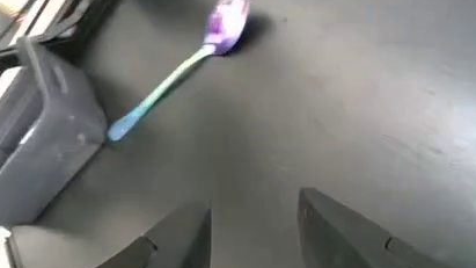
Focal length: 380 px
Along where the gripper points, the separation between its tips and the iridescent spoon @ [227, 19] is twenty-six centimetres.
